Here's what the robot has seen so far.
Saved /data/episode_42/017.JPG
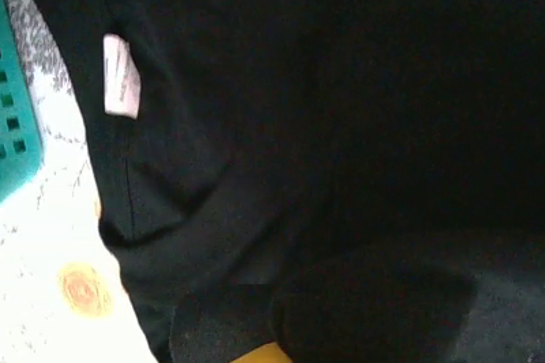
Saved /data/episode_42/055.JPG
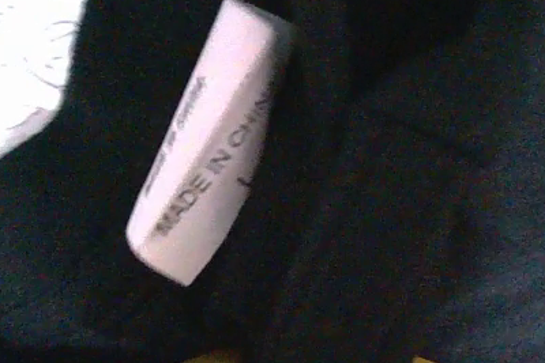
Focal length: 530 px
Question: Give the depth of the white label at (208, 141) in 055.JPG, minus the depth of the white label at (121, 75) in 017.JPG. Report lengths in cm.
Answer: -14.7 centimeters

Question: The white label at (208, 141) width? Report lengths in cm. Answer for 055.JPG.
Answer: 1.4 centimeters

